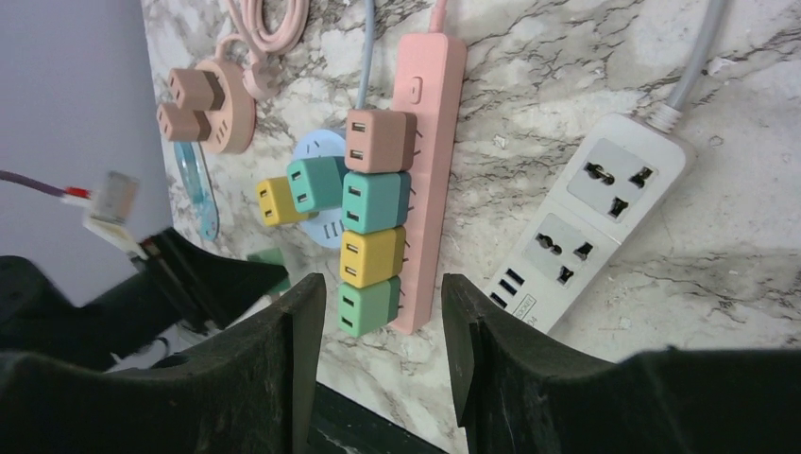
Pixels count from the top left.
Question: If the white power strip were nudged slightly to the left from the camera's view, would the white power strip and the plug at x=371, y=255 end up closer together or further apart?
Answer: Closer together.

Question: After mirroring the image horizontally, which of the two has the larger x coordinate, the plug or the white power strip?
Answer: The plug.

Question: Which of the white power strip or the plug would a wiper moving upward from the image's bottom border reach sooner?
Answer: The plug.

Question: Measuring distance in pixels from the image's bottom edge, which of the plug or the white power strip is farther?
Answer: The white power strip.

